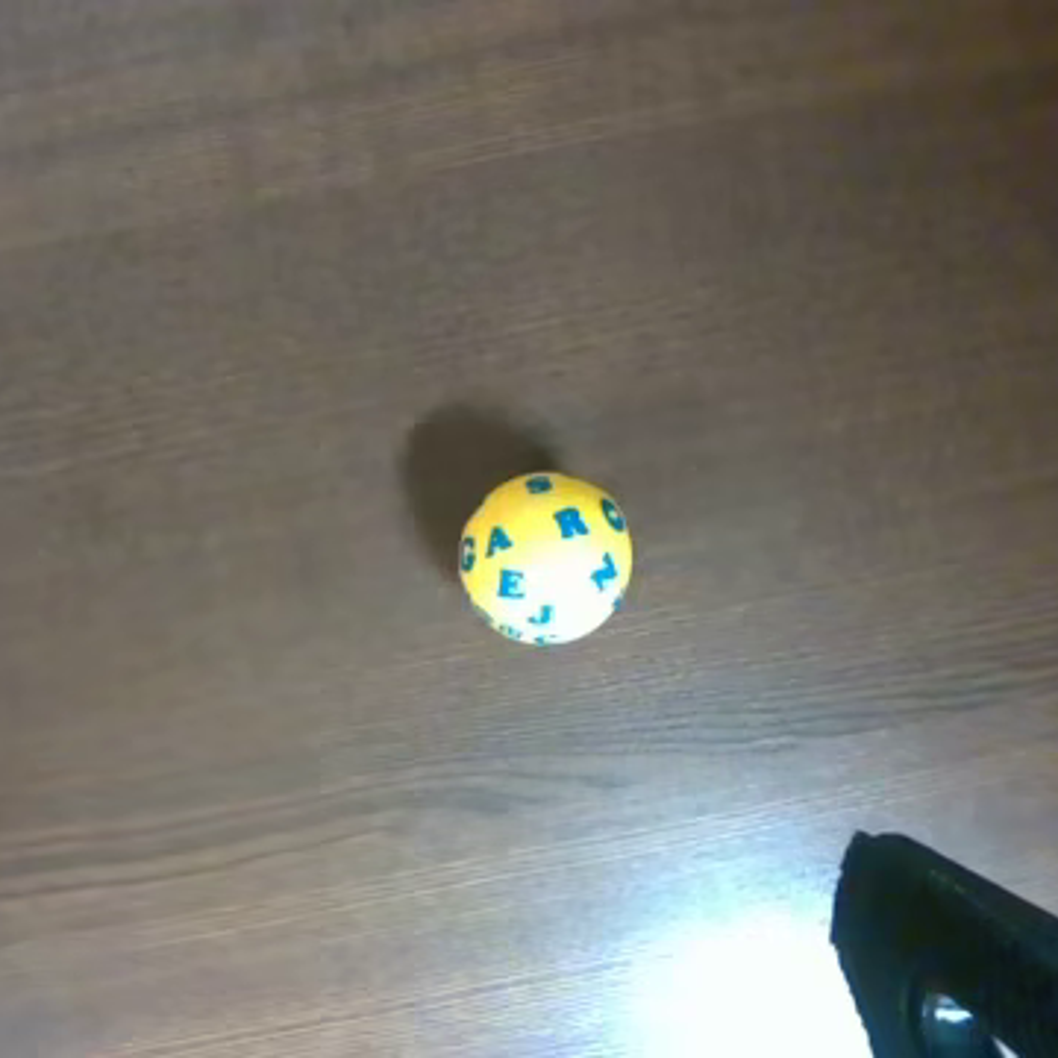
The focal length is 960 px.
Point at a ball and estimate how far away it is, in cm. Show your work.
Position in the image: (548, 556)
Endpoints: (459, 559), (630, 559)
Size in pixels = 630 − 459 = 171 px
True size ≈ 6.3 cm
Depth = focal length × true size / size in pixels = 960 × 6.3 / 171 = 35.4 cm
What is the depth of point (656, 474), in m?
0.410
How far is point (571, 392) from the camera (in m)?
0.410
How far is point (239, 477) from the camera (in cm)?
40.4
